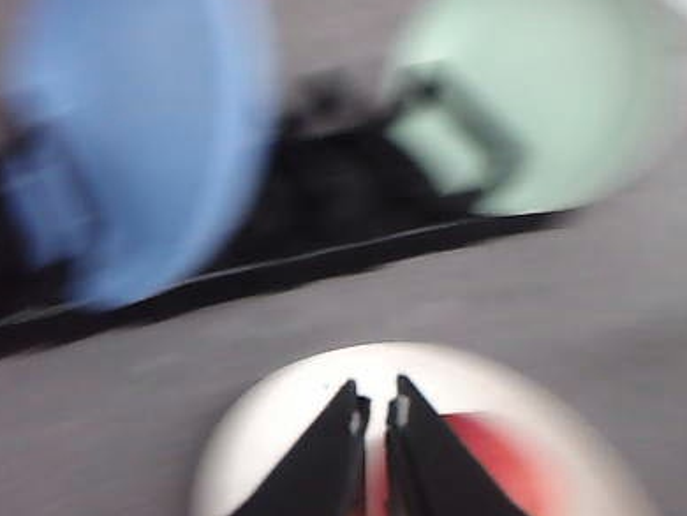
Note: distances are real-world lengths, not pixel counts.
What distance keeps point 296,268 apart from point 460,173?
158 millimetres

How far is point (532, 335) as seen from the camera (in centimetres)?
49.9

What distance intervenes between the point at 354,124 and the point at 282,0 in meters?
0.196

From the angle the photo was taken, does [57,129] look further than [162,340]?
Yes

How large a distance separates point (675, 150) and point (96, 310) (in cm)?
54.9

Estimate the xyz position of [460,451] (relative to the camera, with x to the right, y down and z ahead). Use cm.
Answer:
(1.5, 2.4, 10.0)

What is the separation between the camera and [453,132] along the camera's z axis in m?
0.568

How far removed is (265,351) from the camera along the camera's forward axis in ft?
1.427

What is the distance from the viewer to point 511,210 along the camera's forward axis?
1.736 feet

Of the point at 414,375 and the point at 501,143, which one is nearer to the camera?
the point at 414,375

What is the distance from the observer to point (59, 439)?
14.67 inches

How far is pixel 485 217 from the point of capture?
53.5cm

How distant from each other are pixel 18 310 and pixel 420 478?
335 mm

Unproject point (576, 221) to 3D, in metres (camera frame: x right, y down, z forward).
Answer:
(0.177, -0.028, 0.601)

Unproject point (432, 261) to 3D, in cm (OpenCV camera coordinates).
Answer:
(5.9, 0.2, 52.4)

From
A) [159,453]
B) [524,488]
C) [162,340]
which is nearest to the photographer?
[524,488]

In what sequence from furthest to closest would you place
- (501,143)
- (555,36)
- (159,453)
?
(555,36) → (501,143) → (159,453)

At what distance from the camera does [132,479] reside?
36.7cm

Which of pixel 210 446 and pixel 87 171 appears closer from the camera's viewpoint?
pixel 210 446

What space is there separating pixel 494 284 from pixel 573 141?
11.1 centimetres

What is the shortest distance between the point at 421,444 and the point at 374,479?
0.041 ft

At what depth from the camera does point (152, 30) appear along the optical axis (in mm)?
414

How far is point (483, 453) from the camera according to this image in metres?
0.337
